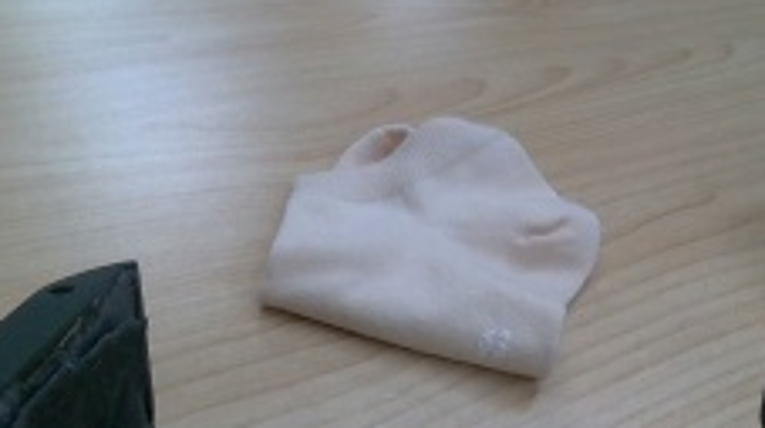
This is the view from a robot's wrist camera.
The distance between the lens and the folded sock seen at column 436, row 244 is 21.1 cm.
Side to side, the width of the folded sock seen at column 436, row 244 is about 9.3 cm.
